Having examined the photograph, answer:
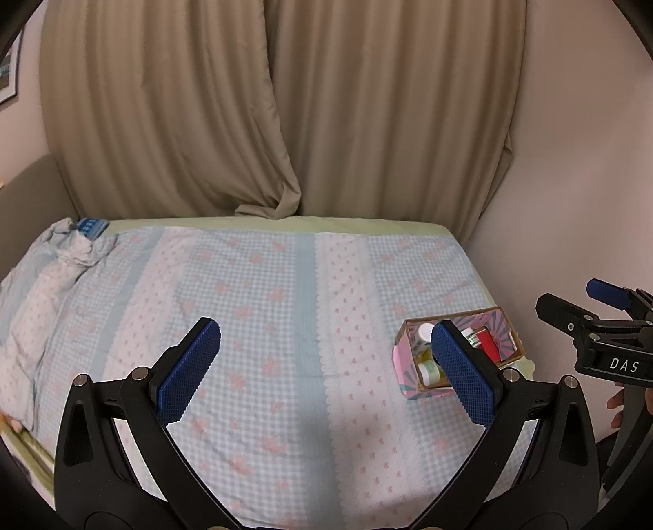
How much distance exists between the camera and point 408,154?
2.811 ft

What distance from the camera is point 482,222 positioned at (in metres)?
0.988

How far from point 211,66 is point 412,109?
686 millimetres

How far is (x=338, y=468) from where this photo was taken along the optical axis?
1.148 ft

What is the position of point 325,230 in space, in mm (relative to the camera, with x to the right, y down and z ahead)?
(-3, -78, 883)

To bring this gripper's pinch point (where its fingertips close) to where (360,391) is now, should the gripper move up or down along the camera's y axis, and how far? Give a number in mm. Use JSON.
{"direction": "down", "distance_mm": 264}

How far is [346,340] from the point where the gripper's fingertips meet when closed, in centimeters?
48.3

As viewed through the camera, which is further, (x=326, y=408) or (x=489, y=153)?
(x=489, y=153)

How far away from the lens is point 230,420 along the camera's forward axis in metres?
0.400

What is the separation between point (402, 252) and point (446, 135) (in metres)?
0.486

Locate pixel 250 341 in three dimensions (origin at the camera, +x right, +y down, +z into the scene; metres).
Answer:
(-0.179, 0.208, 0.550)

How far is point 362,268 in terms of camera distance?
2.480 feet

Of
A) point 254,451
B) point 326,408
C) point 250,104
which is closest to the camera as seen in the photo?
point 254,451

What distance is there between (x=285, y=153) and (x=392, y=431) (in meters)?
0.809

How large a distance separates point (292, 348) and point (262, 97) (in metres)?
0.683

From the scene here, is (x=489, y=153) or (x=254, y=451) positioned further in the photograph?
(x=489, y=153)

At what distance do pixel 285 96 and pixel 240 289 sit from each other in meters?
0.600

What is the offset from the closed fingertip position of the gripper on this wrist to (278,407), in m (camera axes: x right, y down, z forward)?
(-0.099, 0.282, 0.310)

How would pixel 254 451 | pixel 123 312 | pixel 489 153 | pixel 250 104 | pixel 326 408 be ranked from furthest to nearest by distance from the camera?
1. pixel 489 153
2. pixel 250 104
3. pixel 123 312
4. pixel 326 408
5. pixel 254 451

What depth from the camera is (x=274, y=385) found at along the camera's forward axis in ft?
1.565

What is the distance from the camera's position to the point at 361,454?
0.374m

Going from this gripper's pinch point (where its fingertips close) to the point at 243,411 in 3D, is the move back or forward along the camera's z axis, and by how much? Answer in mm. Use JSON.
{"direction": "forward", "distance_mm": 291}

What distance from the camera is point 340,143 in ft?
2.662

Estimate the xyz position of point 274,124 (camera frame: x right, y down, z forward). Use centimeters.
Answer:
(-15.7, -38.4, 67.4)

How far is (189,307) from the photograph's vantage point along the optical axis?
0.592 m

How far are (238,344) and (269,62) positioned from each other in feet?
2.645

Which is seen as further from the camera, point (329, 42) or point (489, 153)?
point (489, 153)
